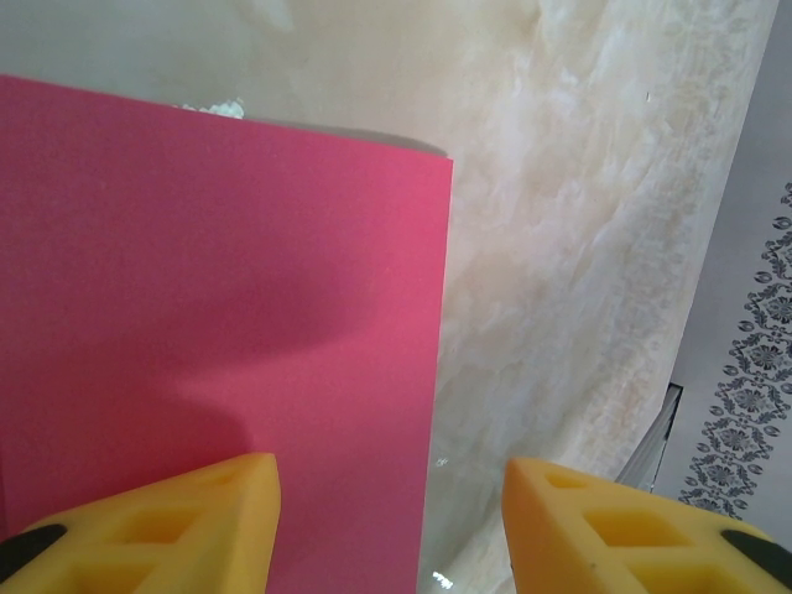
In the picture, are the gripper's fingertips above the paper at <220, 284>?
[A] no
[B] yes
[A] no
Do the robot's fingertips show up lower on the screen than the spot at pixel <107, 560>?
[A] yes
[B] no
[B] no
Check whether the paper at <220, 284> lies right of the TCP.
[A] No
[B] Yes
[A] No
